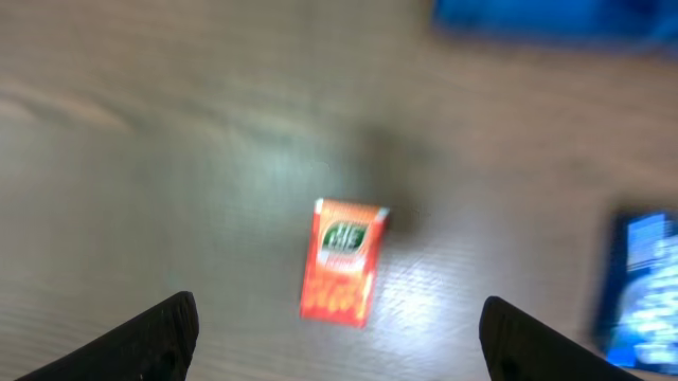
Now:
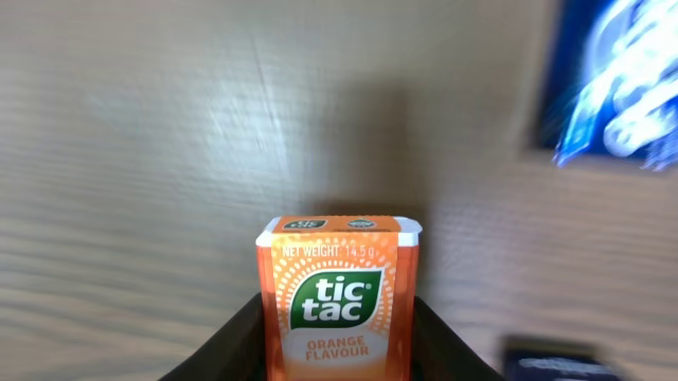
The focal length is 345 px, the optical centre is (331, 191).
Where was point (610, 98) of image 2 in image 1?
[652, 331]
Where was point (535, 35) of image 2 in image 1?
[595, 267]
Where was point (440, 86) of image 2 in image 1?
[530, 295]
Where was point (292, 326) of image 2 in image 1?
moved
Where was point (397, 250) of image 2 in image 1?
moved
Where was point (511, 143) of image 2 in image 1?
[579, 335]
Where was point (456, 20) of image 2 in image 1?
[542, 255]
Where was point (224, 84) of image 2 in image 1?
[386, 286]
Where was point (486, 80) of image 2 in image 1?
[562, 293]
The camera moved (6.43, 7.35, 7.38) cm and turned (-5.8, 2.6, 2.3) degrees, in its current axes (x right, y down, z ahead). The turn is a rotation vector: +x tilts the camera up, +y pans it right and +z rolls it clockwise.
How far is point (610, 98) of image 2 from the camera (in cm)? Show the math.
Match in image 1: (652, 331)
Lens distortion: small
Without the rotation = (652, 331) rotated by (5.8, -2.6, -2.3) degrees = (619, 276)
Disparity in y = 276 − 98 = 178 px
Pixels from centre = 276 − 191 = 85 px
Depth = (focal length × move down − pixels from centre × move ahead) / disparity = (345 × 7.35 − 85 × 7.38) / 178 = (2535.75 − 627.3) / 178 = 1908.45 / 178 = 10.7 cm
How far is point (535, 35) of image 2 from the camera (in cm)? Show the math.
Match in image 1: (595, 267)
Lens distortion: small
Without the rotation = (595, 267) rotated by (5.8, -2.6, -2.3) degrees = (569, 219)
Disparity in y = 219 − 35 = 184 px
Pixels from centre = 219 − 191 = 28 px
Depth = (focal length × move down − pixels from centre × move ahead) / disparity = (345 × 7.35 − 28 × 7.38) / 184 = (2535.75 − 206.64) / 184 = 2329.11 / 184 = 12.7 cm
